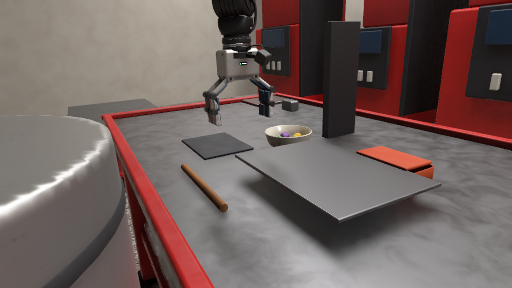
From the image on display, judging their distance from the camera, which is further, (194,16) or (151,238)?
(194,16)

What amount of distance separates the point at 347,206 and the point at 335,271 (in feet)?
0.365

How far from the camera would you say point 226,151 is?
36.38 inches

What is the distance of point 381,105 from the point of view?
12.609ft

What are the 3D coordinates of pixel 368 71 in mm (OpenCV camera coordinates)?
(1364, -879, 3818)

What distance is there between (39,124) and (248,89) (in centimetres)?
743.0

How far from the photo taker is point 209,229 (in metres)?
0.549

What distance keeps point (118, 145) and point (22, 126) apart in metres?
0.709

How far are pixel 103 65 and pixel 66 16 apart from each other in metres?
0.972

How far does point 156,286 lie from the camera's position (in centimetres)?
161.6

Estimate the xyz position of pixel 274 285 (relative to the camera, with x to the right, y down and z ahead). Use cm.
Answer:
(2.4, 18.7, 41.6)

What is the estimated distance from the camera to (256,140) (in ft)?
3.430

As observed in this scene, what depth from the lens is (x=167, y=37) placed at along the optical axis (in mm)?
6416

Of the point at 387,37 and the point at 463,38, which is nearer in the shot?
the point at 463,38

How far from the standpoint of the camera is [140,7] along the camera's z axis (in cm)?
604.3

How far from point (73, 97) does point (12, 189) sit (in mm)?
6644

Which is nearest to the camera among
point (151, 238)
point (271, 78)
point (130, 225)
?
point (151, 238)

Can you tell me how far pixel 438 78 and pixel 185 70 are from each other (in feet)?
15.841

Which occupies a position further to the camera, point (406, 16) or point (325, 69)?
point (406, 16)

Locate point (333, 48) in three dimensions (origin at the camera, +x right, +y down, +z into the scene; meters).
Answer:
(0.233, -0.288, 0.948)

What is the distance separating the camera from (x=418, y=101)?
3654 millimetres

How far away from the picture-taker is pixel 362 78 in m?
3.949

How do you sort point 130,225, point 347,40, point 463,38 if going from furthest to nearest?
point 463,38 > point 130,225 > point 347,40
